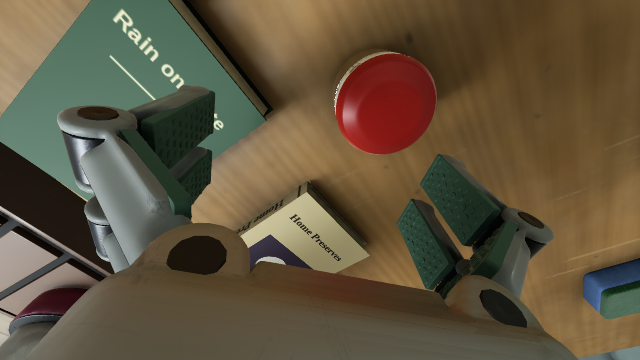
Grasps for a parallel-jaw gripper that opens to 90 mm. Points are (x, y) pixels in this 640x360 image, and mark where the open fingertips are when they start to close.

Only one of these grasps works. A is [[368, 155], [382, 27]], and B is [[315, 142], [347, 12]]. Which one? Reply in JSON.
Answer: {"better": "A", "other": "slips"}

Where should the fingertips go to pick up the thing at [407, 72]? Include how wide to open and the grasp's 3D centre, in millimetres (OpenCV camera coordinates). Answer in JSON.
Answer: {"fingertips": [[333, 138], [430, 51]], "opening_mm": 83, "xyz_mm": [40, -56, 166]}

